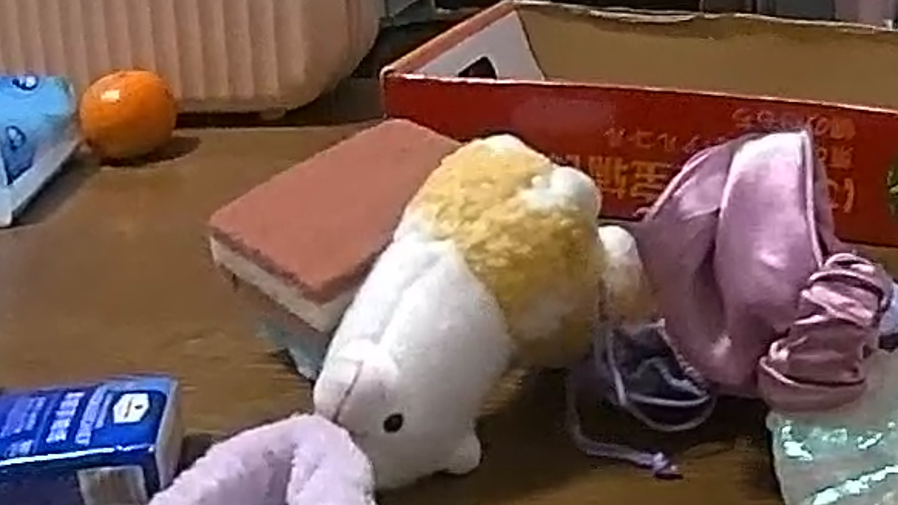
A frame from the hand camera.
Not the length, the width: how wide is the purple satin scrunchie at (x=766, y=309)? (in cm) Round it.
About 6 centimeters across.

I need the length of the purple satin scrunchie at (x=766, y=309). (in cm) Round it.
Roughly 8 centimeters at its longest.

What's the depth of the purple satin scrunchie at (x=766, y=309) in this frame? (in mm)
It's about 326 millimeters away.

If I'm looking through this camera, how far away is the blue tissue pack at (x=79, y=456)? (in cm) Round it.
Around 33 centimeters.

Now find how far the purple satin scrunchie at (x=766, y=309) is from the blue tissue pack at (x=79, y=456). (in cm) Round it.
It's about 22 centimeters.

